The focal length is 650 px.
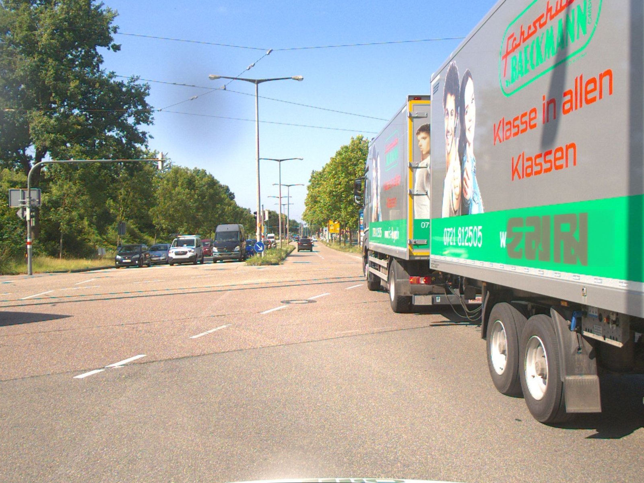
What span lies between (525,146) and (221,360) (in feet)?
15.5

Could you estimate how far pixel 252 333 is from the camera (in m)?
10.6

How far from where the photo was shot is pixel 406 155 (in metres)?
10.6

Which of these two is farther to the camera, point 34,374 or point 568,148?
point 34,374

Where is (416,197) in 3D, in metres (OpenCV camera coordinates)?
(1.54, -0.68, 10.58)

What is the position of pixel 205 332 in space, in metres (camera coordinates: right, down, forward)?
(-1.92, 1.43, 10.72)

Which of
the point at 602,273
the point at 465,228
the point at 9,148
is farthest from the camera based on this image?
the point at 9,148

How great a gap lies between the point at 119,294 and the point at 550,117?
1533cm

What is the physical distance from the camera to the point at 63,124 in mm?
44687

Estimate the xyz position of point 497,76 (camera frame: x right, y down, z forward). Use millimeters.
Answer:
(1735, -1551, 6419)

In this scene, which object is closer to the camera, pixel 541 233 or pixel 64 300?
pixel 541 233

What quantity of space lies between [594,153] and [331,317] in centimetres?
833

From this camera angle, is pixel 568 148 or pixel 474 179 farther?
pixel 474 179

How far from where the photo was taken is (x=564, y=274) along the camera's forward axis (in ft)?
16.1

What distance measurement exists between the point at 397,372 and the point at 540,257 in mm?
2587

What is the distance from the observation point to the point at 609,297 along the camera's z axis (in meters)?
4.13

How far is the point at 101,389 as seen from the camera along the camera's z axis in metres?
6.99

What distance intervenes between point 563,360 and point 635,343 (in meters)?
1.06

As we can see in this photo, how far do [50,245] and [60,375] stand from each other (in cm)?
4690

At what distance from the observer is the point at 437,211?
883 centimetres

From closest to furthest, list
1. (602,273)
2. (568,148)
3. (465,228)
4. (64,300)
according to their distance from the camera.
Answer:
(602,273), (568,148), (465,228), (64,300)

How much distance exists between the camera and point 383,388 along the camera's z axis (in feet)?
21.9

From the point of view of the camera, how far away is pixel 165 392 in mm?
6670
